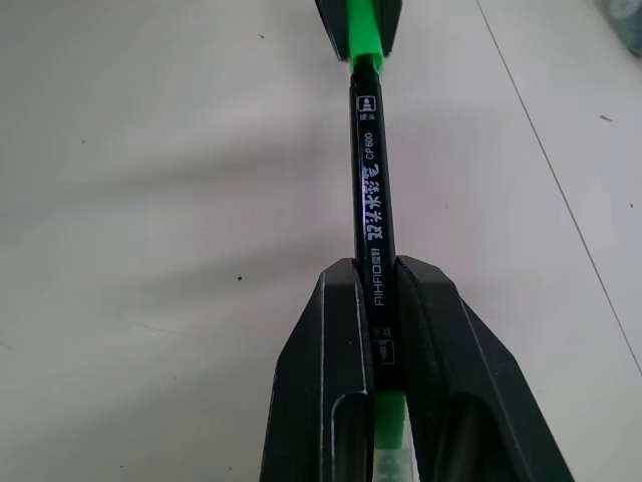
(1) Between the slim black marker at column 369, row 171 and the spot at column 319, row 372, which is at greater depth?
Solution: The slim black marker at column 369, row 171.
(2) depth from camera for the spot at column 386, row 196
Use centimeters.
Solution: ~9.6 cm.
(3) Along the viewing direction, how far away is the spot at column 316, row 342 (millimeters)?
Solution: ~65 mm.
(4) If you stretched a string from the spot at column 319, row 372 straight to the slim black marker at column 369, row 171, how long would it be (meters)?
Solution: ~0.054 m.
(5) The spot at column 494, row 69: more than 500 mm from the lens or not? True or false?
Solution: False.
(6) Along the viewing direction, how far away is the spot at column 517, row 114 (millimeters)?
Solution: ~236 mm.
